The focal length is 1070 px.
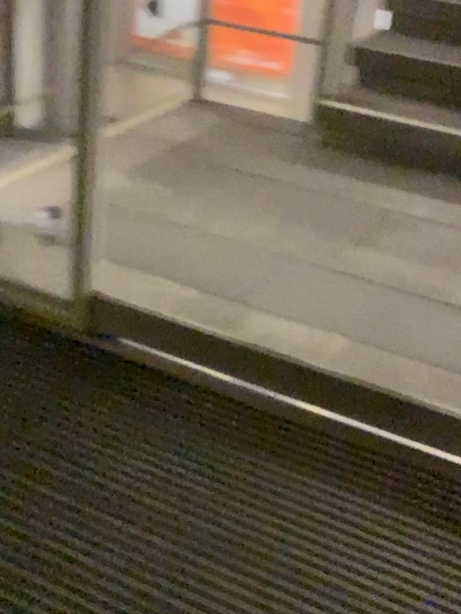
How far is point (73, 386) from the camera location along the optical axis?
2.50 metres

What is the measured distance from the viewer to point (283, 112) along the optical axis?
14.6ft

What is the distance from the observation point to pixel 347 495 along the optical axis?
2.24 m

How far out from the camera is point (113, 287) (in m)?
2.96

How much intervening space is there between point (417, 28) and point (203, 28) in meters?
0.87

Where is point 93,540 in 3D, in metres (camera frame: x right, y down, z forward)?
(-0.26, 0.45, 2.03)

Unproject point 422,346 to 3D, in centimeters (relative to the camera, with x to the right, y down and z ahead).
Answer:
(50, 10, 283)

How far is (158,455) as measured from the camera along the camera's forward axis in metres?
2.30

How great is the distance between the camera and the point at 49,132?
4279 mm

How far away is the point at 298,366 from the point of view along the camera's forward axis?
2.55 m

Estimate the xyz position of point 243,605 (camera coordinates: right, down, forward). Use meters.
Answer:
(0.02, 0.54, 1.92)

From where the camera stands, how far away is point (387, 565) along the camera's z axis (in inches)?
81.1

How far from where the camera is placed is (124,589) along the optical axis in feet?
6.29

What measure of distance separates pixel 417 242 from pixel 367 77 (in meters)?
1.14
